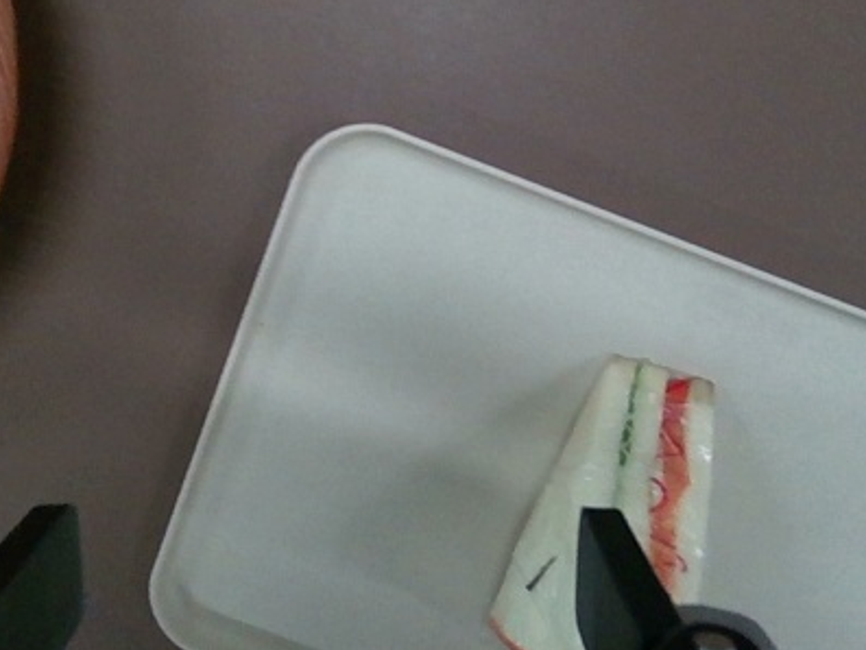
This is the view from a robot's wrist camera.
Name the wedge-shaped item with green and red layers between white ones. A sandwich wedge
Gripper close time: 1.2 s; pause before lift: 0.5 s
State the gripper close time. 1.2 s
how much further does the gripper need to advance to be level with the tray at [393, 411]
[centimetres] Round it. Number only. 22
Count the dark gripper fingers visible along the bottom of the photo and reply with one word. Two
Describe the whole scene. A pale tray with rounded corners sits on a brownish-grey surface, with a layered sandwich wedge lying on it. Dark gripper fingers reach in from the bottom of the view, one of them overlapping the sandwich. Part of an orange-pink object shows at the upper left edge.
